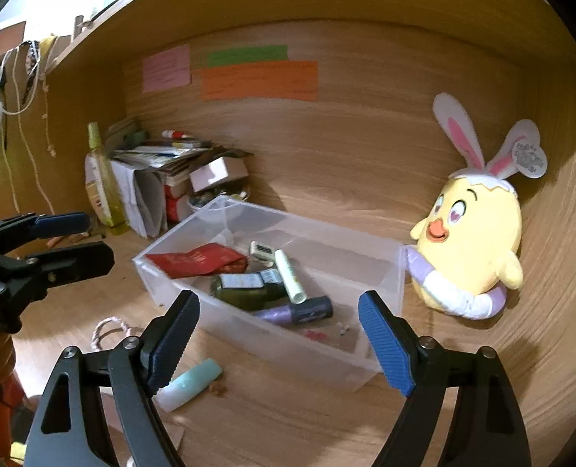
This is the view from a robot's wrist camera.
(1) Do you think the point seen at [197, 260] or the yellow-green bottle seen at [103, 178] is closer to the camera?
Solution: the point seen at [197, 260]
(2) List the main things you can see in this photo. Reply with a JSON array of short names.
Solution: ["white bin", "yellow plush toy with bunny ears", "dark green item", "dark blue item", "red item", "pale tube-shaped items", "pile of papers and boxes", "yellowish bottle", "sticky notes", "cable", "black gripper parts"]
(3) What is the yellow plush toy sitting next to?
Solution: the white bin
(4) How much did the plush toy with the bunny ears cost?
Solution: Can't tell from the photo.
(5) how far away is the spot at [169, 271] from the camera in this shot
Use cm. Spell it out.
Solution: twenty centimetres
